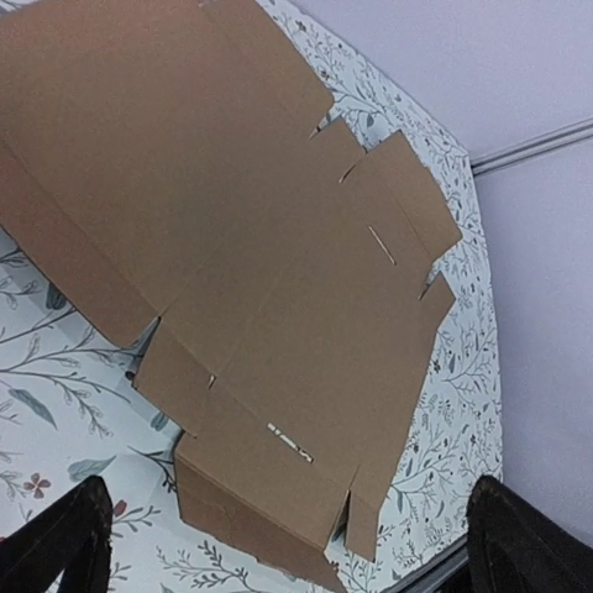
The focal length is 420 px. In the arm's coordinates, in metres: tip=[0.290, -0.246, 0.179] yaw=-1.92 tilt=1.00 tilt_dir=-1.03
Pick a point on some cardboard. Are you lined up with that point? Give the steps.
Cardboard: pixel (132, 135)
Spot straight below the gripper: (78, 439)
Gap right in the image ≈ 0.011 m
Gap up in the image ≈ 0.209 m
Image right, in the arm's axes = (cos(yaw), sin(yaw)) = (cos(-1.92), sin(-1.92)) = (-0.342, -0.940)
Image up, in the arm's axes = (-sin(yaw), cos(yaw)) = (0.940, -0.342)
Move = gap right · image right + gap up · image up = 0.011 · (-0.342, -0.940) + 0.209 · (0.940, -0.342) = (0.193, -0.082) m
New position = tip + move = (0.290, -0.246) + (0.193, -0.082) = (0.483, -0.328) m
Distance to move = √(0.193² + (-0.082)²) = 0.210 m
Lined up (within 0.02 m)? 0.210 ≥ 0.02, so no
